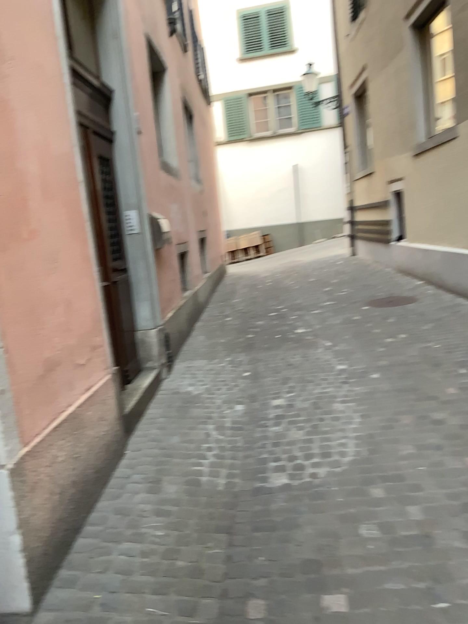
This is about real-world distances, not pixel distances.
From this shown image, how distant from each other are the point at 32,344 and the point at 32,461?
0.47 m

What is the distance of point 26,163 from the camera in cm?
227

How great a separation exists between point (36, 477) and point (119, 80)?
3.20 meters

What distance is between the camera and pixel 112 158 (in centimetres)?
407

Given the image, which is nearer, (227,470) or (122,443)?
(227,470)

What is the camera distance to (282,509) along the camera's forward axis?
259 centimetres

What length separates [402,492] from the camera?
2602 mm

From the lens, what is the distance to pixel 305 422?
3576mm

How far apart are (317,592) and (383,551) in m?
0.36

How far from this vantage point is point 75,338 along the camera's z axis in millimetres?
2629

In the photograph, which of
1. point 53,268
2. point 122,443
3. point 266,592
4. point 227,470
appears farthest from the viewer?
point 122,443

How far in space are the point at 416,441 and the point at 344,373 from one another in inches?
54.3

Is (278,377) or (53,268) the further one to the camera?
(278,377)

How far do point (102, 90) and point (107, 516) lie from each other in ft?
9.90

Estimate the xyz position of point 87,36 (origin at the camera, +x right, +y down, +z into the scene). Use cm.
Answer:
(-117, -217, 414)

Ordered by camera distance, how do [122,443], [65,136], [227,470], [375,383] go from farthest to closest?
1. [375,383]
2. [122,443]
3. [227,470]
4. [65,136]

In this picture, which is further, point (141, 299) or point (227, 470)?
point (141, 299)

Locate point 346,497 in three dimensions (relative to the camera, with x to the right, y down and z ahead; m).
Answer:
(0.56, 0.94, 2.62)

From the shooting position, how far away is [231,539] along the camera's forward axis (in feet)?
7.89

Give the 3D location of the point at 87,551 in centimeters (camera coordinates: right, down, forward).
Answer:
(-65, 107, 233)

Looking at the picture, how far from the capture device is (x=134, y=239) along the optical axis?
14.0 ft

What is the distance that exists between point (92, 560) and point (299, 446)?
142 cm

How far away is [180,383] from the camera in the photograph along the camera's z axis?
4477mm
